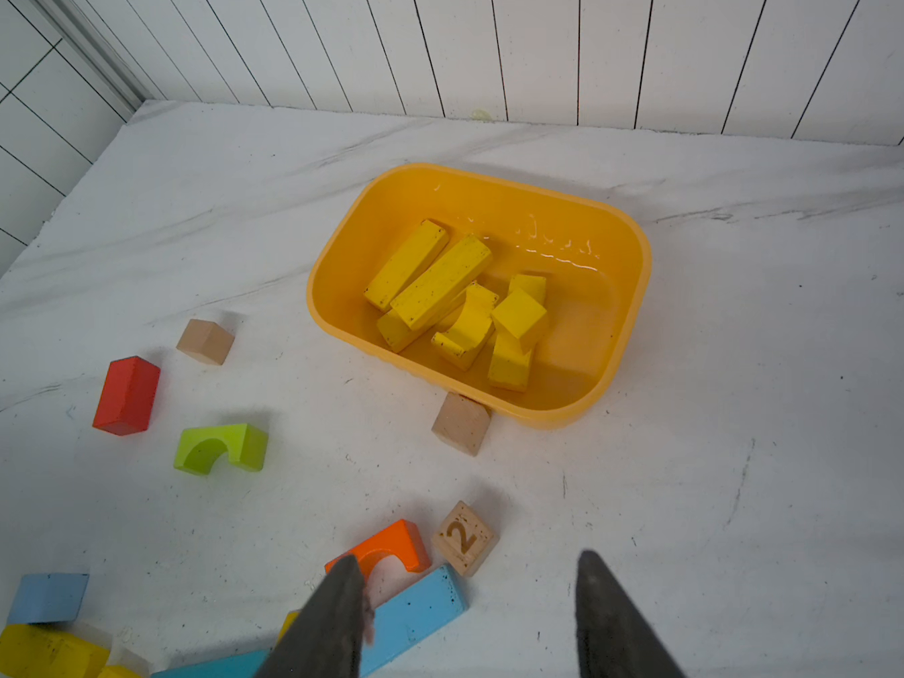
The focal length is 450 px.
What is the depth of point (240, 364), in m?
0.421
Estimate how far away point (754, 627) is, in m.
0.260
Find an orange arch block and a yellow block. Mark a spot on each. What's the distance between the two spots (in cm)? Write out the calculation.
Orange arch block: at (398, 542), depth ≈ 29.3 cm
Yellow block: at (425, 243), depth ≈ 41.6 cm
Offset in the image plane ≈ 20.1 cm
Depth offset = 41.6 - 29.3 = 12.3 cm
Straight-line distance = √(offset in the image plane² + depth offset²) = √(20.1² + 12.3²) = 23.6 cm
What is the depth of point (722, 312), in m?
0.346
